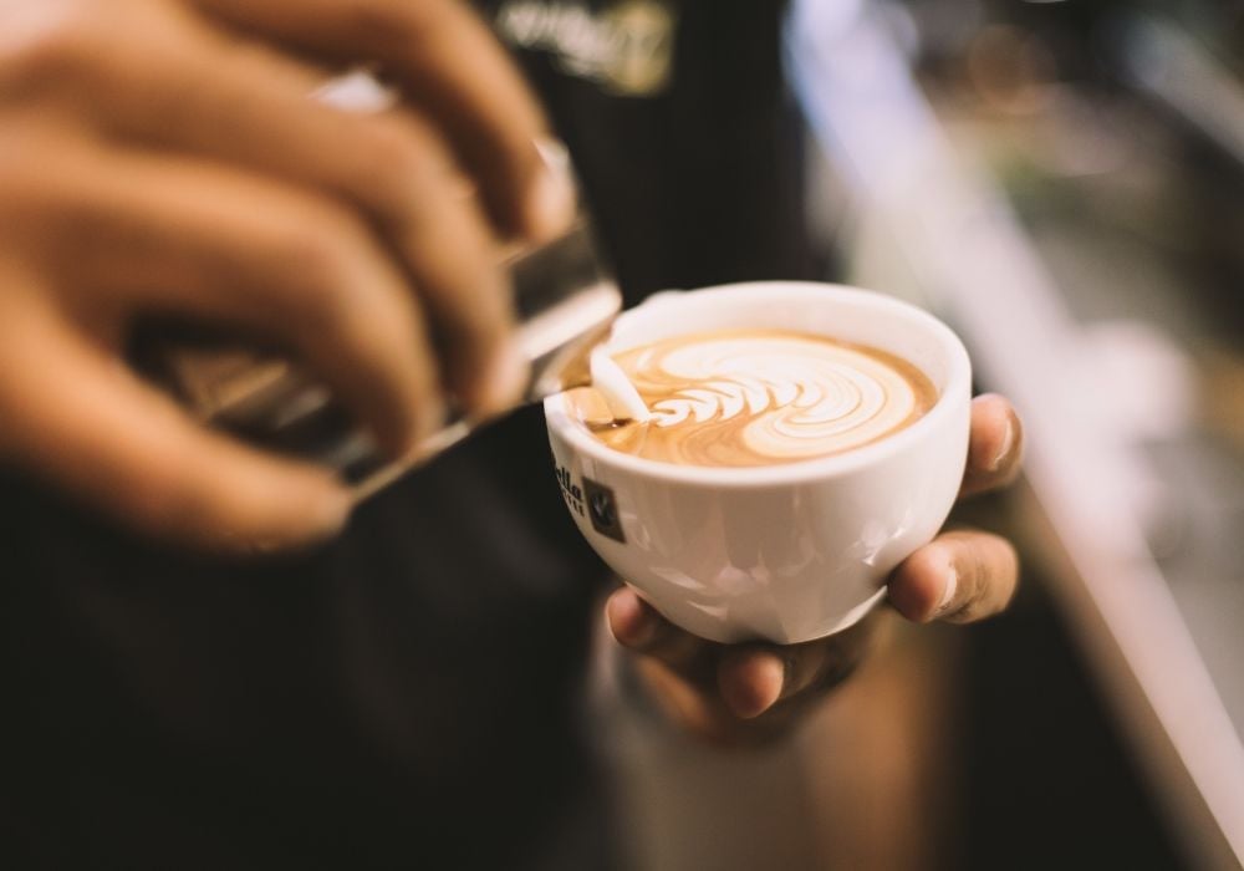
Given the white ceramic mug seen at (x=784, y=509) and the surface at (x=106, y=198), return the one farther from the camera.
The white ceramic mug seen at (x=784, y=509)
From where the camera is, is the surface at (x=194, y=240) the more distant one compared to the surface at (x=891, y=569)? (Y/N)
N
distance camera the surface at (x=96, y=342)
Approx. 24.0cm
